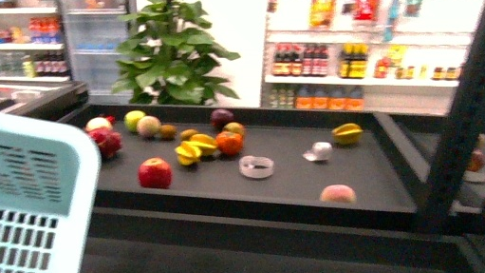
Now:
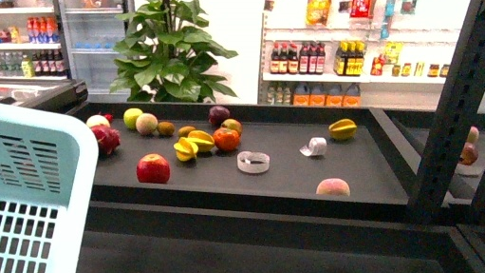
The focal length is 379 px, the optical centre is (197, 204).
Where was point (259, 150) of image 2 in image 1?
[262, 155]
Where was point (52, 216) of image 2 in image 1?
[52, 226]
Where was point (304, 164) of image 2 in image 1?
[308, 169]
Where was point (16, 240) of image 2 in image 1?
[15, 250]
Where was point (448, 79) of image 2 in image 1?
[458, 86]
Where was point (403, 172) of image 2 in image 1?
[410, 179]
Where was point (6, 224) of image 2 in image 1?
[4, 234]
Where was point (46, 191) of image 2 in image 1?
[45, 201]
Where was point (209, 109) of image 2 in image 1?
[211, 112]
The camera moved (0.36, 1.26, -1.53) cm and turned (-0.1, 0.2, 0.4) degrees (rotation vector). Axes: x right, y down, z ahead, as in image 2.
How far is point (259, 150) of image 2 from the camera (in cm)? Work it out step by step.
In image 1: (262, 155)
Lens distortion: small
Corrected for the turn = (262, 155) rotated by (0.1, -0.2, -0.4) degrees = (260, 154)
Parallax in y = 154 - 150 = 4 px, too small to triangulate
Depth by eye ≈ 123.0 cm
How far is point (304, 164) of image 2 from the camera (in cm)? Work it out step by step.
In image 1: (308, 169)
Lens distortion: small
Corrected for the turn = (308, 169) rotated by (0.1, -0.2, -0.4) degrees = (306, 168)
Parallax in y = 168 - 164 = 4 px, too small to triangulate
Depth by eye ≈ 113.7 cm
